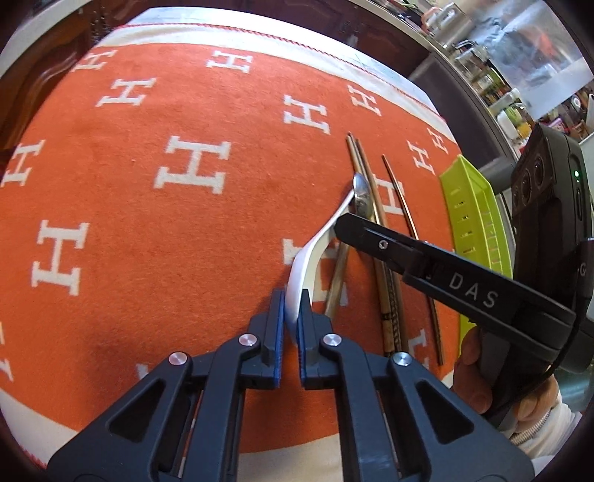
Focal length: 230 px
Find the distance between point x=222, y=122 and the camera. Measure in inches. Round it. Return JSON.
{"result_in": 6}

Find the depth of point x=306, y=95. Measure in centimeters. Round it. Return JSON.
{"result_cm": 21}

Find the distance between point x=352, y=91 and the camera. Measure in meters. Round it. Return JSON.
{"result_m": 0.25}

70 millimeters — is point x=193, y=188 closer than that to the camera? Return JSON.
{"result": false}

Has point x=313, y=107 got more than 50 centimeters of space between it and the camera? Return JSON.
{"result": false}

